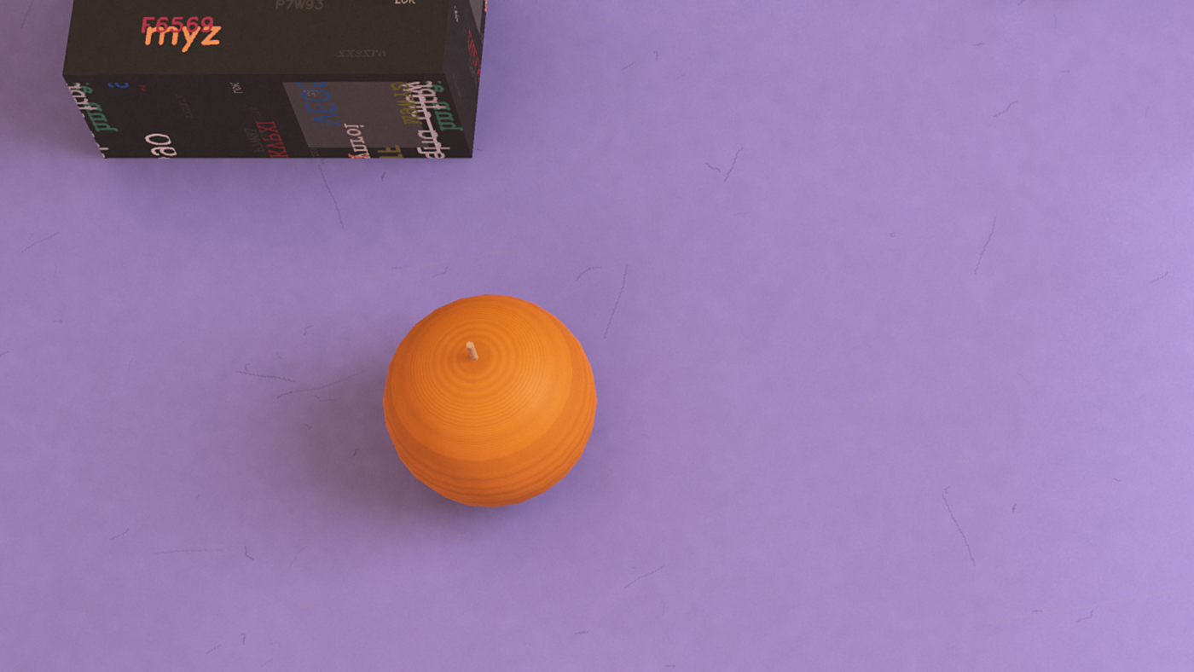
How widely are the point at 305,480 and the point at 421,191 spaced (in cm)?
12.3

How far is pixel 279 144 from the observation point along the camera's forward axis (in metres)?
1.424

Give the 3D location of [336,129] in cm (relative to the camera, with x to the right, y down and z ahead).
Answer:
(-9.7, -7.7, 141.0)

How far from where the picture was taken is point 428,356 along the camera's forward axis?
4.310 feet

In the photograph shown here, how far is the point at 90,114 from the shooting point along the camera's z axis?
55.65 inches

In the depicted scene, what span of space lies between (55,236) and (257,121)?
0.092 meters

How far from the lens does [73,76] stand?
1.388m

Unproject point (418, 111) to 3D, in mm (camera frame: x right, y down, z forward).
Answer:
(-66, -83, 1394)

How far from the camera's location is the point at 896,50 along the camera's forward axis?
4.662 ft

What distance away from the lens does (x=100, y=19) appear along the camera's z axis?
1396 millimetres

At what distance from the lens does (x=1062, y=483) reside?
4.377 ft

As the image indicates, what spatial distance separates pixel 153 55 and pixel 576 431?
0.217m

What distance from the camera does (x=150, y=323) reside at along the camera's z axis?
141.0 centimetres

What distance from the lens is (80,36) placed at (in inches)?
54.86

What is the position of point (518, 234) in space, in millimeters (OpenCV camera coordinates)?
(-29, -38, 1407)

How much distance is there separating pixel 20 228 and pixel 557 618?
0.268 metres

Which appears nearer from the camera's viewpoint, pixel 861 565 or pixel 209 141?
pixel 861 565

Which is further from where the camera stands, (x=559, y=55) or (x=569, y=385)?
(x=559, y=55)

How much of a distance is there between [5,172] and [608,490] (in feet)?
0.901

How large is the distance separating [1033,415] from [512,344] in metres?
0.190
